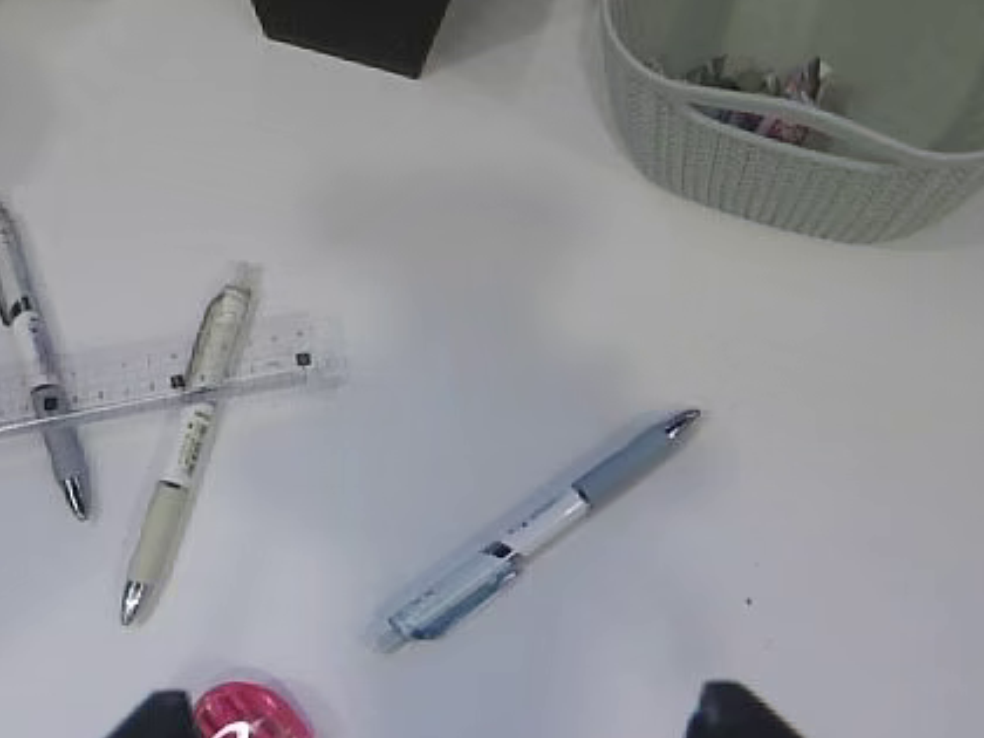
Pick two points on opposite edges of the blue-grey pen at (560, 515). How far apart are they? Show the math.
Physical span ≈ 14.6 cm
Endpoints: (380, 648), (699, 413)
Apparent span = √((699 - 380)² + (648 - 413)²) = 396 px
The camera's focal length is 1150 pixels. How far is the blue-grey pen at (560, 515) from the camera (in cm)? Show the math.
Depth = focal length × physical span / apparent span = 1150 × 14.6 / 396 = 42.4 cm
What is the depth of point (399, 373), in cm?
44.9
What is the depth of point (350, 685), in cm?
41.9
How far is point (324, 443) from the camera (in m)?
0.444
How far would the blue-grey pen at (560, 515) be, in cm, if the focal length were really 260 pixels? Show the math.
Depth = focal length × physical span / apparent span = 260 × 14.6 / 396 = 9.6 cm
